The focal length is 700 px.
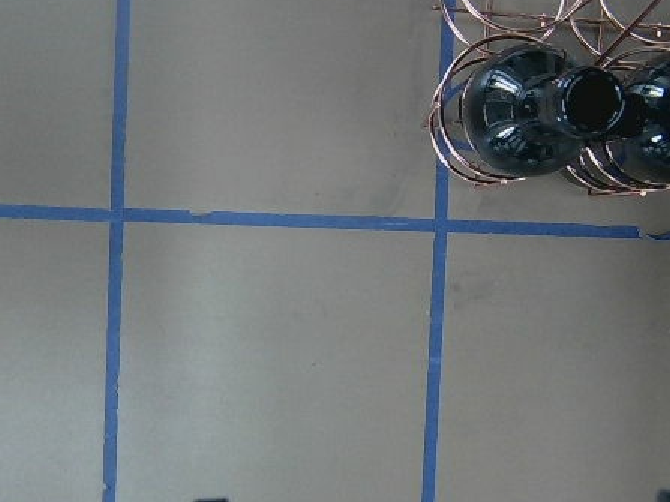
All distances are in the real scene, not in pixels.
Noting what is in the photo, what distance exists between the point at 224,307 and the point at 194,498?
149 mm

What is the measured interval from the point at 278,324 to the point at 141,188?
0.146 metres

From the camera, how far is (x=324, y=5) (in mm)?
528

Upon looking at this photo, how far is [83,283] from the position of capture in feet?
1.785

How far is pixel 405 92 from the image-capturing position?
1.732 ft

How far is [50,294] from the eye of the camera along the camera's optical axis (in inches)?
21.47

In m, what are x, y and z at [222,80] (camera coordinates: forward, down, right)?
(0.533, -0.129, -0.084)

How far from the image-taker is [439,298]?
0.533 metres

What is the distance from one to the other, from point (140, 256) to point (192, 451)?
6.09 inches

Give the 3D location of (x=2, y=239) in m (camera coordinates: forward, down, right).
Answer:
(0.545, -0.009, -0.250)

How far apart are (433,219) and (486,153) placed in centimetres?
15.9

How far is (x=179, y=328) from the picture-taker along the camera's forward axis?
1.779 feet

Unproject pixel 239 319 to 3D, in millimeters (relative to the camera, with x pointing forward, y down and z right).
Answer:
(540, 53, -73)

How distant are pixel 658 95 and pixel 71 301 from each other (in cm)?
43.2

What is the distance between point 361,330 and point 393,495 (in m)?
0.131

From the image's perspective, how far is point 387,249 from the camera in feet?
1.749

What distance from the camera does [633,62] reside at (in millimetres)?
513

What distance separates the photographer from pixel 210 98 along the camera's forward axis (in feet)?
1.753
